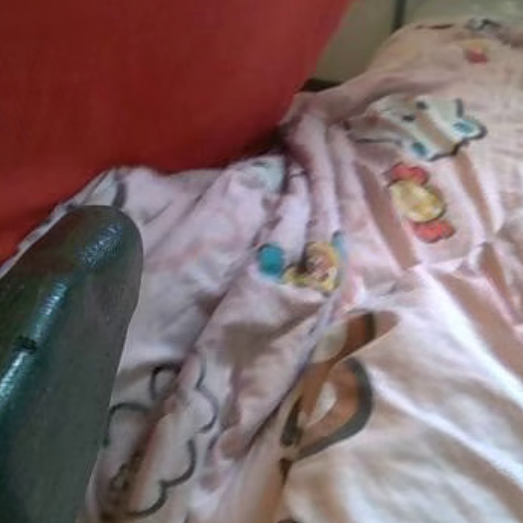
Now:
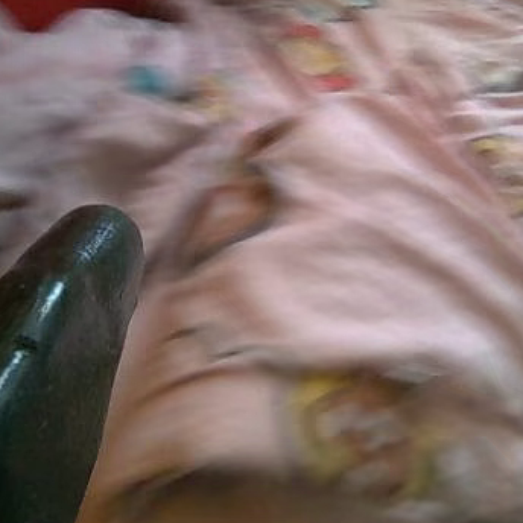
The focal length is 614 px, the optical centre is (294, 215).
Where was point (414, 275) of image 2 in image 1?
[479, 483]
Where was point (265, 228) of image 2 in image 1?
[359, 429]
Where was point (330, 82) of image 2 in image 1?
[433, 231]
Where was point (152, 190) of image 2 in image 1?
[273, 360]
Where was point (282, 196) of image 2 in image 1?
[375, 398]
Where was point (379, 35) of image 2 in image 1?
[482, 177]
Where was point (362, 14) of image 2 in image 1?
[469, 149]
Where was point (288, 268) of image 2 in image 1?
[375, 473]
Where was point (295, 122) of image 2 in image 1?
[394, 315]
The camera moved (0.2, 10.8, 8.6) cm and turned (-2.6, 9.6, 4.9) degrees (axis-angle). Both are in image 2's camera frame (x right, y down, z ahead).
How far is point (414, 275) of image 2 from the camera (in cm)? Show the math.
Match in image 1: (479, 483)
Lens distortion: small
Without the rotation = (479, 483) rotated by (2.6, -9.6, -4.9) degrees = (389, 430)
Disparity in y = 430 - 275 = 155 px
Pixels from centre = 430 - 215 = 215 px
Depth = (focal length × move down - pixels from centre × move ahead) / disparity = (614 × 10.8 - 215 × 8.6) / 155 = (6631.2 - 1849) / 155 = 4782.2 / 155 = 30.9 cm
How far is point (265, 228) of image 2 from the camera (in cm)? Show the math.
Match in image 1: (359, 429)
Lens distortion: small
Without the rotation = (359, 429) rotated by (2.6, -9.6, -4.9) degrees = (272, 395)
Disparity in y = 395 - 228 = 167 px
Pixels from centre = 395 - 215 = 180 px
Depth = (focal length × move down - pixels from centre × move ahead) / disparity = (614 × 10.8 - 180 × 8.6) / 167 = (6631.2 - 1548) / 167 = 5083.2 / 167 = 30.4 cm
